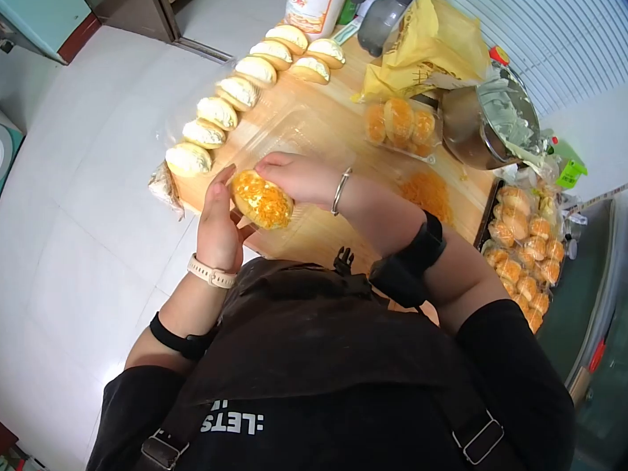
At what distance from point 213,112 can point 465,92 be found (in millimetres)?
520

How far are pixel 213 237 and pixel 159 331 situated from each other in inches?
5.50

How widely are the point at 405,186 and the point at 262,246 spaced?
13.39 inches

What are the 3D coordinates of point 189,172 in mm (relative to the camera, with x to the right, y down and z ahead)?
(-240, -122, 478)

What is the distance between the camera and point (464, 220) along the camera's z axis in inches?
24.60

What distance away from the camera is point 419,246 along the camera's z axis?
0.28m

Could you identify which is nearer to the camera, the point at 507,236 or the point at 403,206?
the point at 403,206

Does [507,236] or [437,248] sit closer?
[437,248]

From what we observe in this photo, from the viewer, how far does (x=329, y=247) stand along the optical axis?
1.791 feet

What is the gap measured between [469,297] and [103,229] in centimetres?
151.9

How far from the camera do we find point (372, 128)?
1.727 ft

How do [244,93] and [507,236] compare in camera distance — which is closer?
[244,93]

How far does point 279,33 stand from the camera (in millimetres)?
491

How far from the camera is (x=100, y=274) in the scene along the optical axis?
1145 mm

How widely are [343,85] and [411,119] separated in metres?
0.19

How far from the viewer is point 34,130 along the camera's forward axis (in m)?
0.82

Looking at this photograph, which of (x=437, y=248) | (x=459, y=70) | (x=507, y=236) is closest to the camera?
(x=437, y=248)

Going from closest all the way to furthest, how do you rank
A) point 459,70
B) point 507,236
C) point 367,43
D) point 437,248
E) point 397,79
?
point 437,248 → point 459,70 → point 397,79 → point 367,43 → point 507,236

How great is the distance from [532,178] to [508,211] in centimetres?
17.3

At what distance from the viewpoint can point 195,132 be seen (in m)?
0.47

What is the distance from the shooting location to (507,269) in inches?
21.51

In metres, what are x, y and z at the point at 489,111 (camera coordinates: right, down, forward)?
(0.481, -0.319, 0.561)

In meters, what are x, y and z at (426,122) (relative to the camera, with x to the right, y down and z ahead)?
(0.243, -0.234, 0.506)
